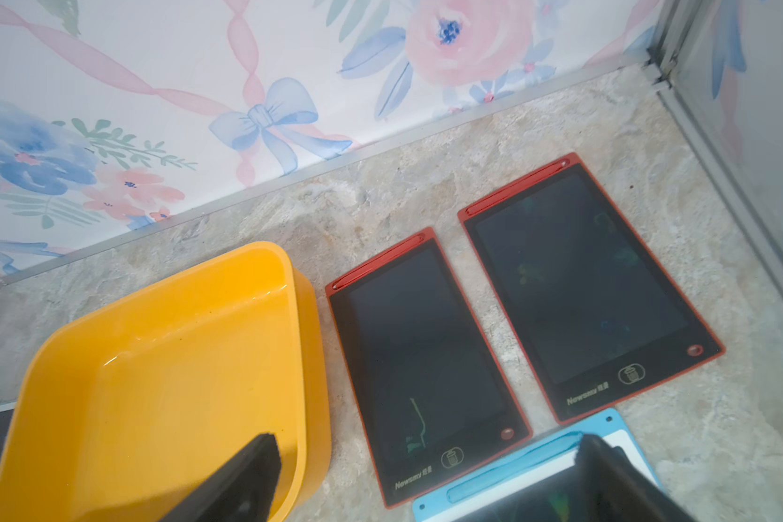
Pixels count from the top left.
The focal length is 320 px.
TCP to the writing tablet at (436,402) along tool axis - 15.1 centimetres
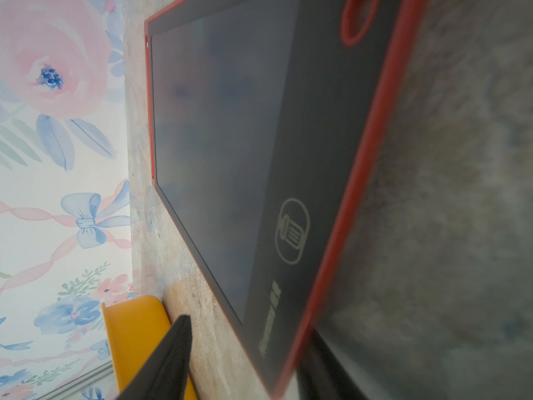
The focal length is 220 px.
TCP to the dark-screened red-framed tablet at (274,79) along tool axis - 1.9 centimetres
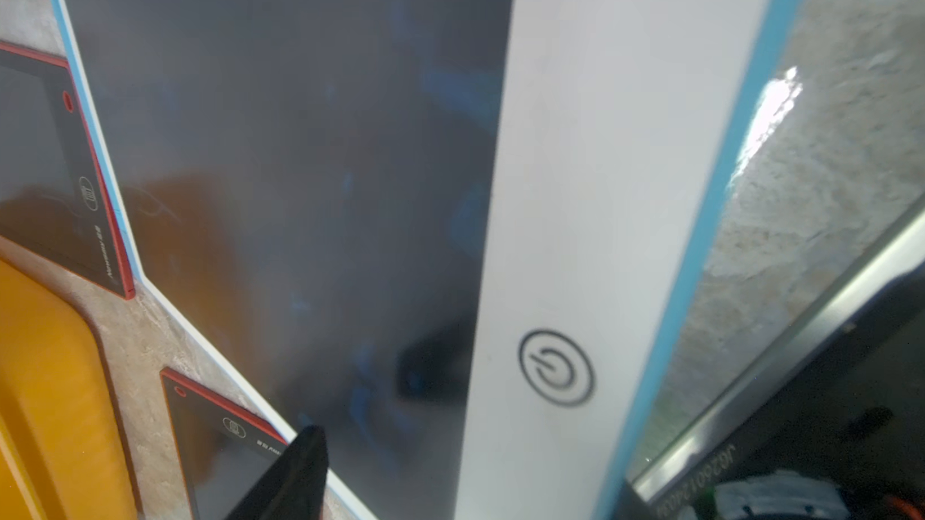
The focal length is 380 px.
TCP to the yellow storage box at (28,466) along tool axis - 12.2 centimetres
